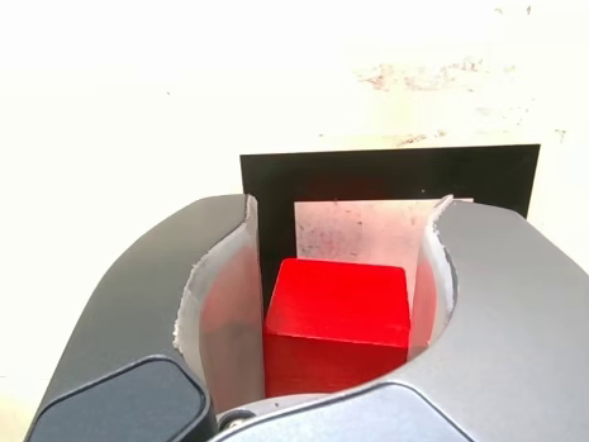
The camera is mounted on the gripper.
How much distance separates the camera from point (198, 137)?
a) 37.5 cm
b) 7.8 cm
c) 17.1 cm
c
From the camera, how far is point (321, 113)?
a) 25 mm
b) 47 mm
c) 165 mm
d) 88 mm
c
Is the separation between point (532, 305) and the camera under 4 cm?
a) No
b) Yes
a
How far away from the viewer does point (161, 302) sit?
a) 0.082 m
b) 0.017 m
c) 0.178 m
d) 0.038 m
a
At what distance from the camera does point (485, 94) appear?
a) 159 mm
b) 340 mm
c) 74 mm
a
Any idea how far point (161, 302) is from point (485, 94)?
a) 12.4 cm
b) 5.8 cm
a
